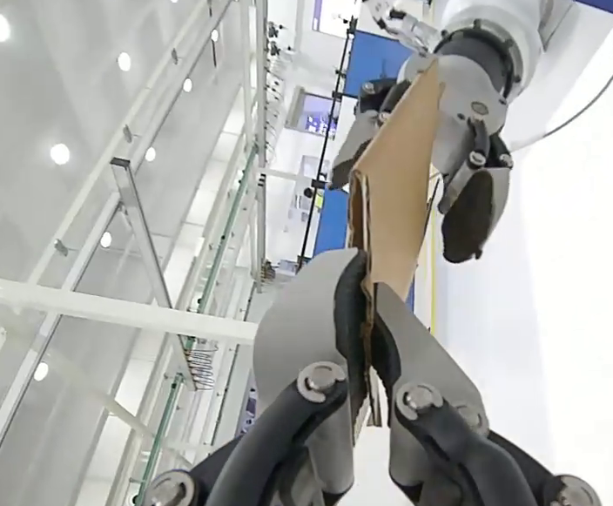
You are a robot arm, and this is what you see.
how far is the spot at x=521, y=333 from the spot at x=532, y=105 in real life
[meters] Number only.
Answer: 1.35
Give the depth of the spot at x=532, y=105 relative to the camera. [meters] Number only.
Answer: 2.29
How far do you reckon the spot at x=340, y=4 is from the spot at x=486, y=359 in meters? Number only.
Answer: 6.45
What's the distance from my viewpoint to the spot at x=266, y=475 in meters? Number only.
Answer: 0.07
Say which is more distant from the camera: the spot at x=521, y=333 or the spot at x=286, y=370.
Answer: spot at x=521, y=333
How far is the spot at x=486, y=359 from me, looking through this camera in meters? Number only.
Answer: 2.08
